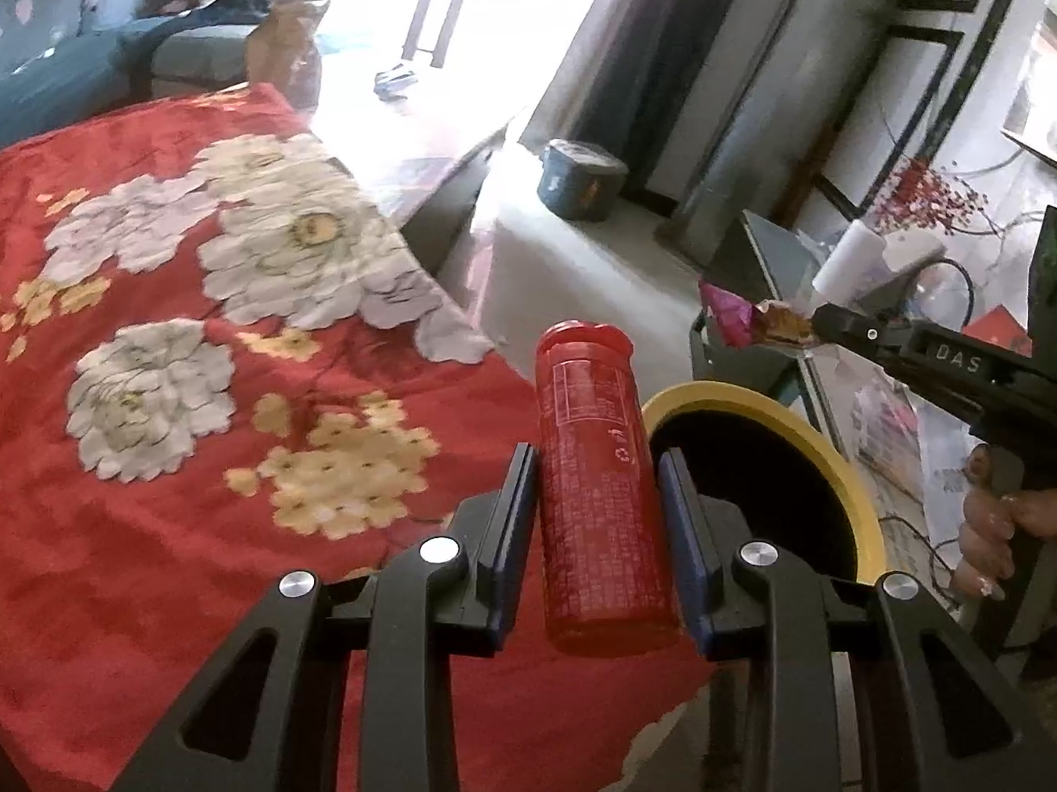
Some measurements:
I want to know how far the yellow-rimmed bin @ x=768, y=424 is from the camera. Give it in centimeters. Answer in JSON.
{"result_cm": 45.6}
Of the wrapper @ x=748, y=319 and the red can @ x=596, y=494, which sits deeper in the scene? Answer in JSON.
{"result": "wrapper"}
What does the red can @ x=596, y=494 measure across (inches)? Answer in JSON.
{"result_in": 1.0}
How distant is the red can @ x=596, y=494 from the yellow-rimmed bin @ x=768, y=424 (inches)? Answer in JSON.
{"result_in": 15.6}
